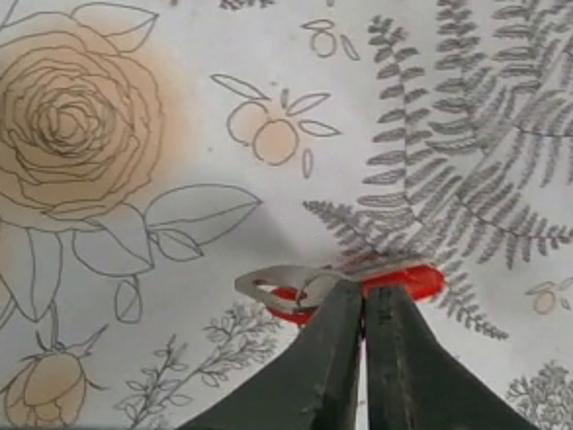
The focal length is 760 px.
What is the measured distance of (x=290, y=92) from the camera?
0.558 feet

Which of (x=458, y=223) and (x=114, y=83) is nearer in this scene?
(x=114, y=83)

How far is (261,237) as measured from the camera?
177 millimetres

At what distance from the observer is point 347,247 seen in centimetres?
18.6

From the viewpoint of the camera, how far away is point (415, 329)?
0.368 feet

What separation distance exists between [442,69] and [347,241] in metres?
0.05

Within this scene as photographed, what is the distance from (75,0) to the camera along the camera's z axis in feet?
0.49

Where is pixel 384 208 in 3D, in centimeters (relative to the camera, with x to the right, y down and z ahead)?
(2.4, -0.2, 18.7)

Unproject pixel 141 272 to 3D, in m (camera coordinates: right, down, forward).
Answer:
(-0.030, 0.012, 0.168)

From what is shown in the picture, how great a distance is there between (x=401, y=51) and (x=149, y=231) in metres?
0.07

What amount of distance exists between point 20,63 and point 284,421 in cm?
9.8

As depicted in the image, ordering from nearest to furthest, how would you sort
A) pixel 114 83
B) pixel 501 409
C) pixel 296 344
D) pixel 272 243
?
pixel 501 409
pixel 296 344
pixel 114 83
pixel 272 243

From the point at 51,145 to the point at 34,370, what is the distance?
0.155ft

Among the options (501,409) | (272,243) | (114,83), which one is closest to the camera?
(501,409)

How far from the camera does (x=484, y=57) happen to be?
0.615 ft

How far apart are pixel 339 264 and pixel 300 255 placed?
0.01 m

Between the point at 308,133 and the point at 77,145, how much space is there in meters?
0.05

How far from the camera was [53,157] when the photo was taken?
0.15 m

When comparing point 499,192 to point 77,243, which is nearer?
point 77,243

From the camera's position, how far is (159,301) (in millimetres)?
171

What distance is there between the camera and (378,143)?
0.598 ft

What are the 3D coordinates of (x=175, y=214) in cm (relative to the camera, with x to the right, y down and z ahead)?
(-2.3, 0.0, 16.7)
